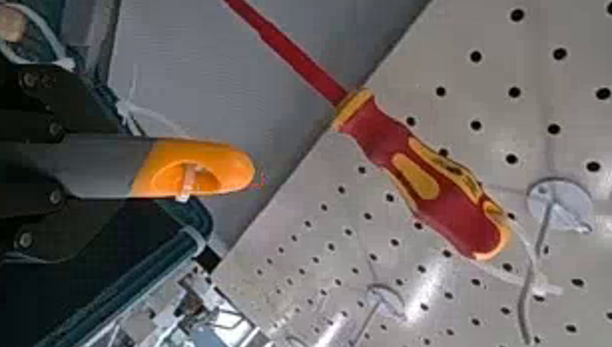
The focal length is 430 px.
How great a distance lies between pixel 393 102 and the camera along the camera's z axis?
0.924 ft

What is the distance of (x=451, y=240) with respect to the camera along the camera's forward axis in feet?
0.664

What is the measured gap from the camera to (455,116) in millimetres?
262

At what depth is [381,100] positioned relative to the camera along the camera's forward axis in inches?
11.21

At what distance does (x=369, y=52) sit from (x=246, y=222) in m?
0.266

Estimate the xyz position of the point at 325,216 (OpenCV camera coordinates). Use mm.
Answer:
(17, 36, 367)

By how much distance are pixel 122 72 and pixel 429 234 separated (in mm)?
396

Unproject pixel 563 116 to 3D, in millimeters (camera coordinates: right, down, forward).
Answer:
(136, -30, 229)

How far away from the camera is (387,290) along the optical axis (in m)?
0.366

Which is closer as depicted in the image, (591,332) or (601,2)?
(601,2)

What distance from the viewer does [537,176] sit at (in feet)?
0.826

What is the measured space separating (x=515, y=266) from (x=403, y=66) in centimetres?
15.2

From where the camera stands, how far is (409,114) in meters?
0.278

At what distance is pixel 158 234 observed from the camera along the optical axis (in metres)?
0.245

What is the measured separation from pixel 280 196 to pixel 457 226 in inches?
8.43

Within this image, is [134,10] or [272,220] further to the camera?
[134,10]

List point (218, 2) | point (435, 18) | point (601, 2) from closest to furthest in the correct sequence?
point (601, 2) < point (435, 18) < point (218, 2)
